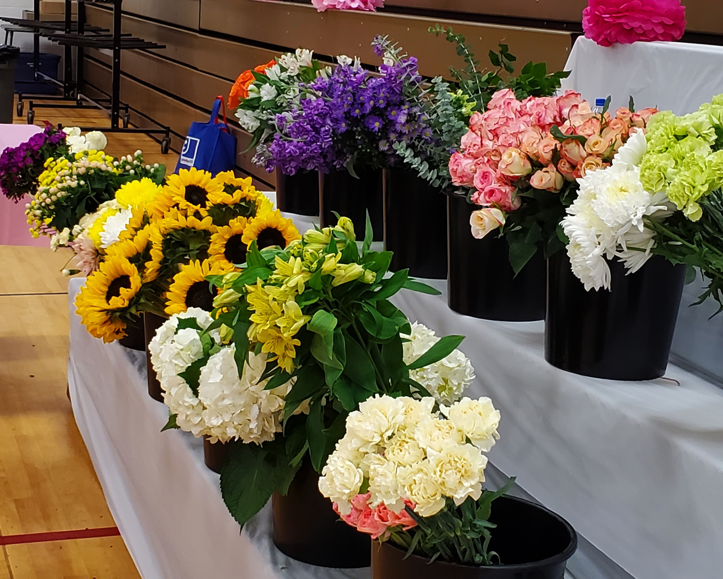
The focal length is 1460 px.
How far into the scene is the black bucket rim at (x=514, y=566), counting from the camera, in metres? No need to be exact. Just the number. 1.9
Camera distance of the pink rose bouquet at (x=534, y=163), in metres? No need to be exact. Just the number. 2.3
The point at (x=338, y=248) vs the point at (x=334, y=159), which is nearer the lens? point at (x=338, y=248)
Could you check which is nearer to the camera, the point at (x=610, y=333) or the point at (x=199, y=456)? point at (x=610, y=333)
